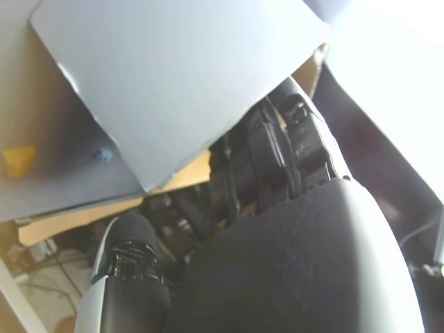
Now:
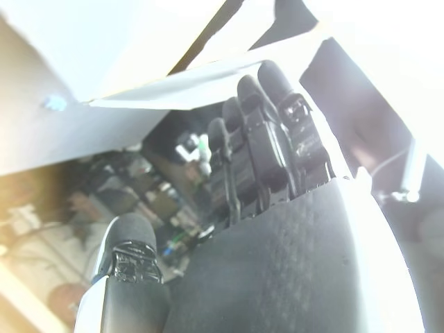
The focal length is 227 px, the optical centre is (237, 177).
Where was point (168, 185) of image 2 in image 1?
[185, 221]
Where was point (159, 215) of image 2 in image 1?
[173, 251]
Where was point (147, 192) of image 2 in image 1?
[164, 227]
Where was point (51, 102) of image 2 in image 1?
[100, 152]
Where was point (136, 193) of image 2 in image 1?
[153, 226]
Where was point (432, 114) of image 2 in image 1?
out of view
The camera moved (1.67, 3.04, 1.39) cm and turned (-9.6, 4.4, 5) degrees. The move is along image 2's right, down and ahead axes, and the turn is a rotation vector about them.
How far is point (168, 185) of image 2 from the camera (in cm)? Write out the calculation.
In image 1: (185, 221)
Lens distortion: small
With the camera's turn undone = (185, 221) rotated by (9.6, -4.4, -5) degrees = (170, 188)
Parallax in y = 188 - 185 = 3 px, too small to triangulate
Depth ≈ 226.2 cm
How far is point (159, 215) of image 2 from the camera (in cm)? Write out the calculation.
In image 1: (173, 251)
Lens distortion: small
With the camera's turn undone = (173, 251) rotated by (9.6, -4.4, -5) degrees = (162, 218)
Parallax in x = 162 - 159 = 3 px, too small to triangulate
Depth ≈ 224.1 cm
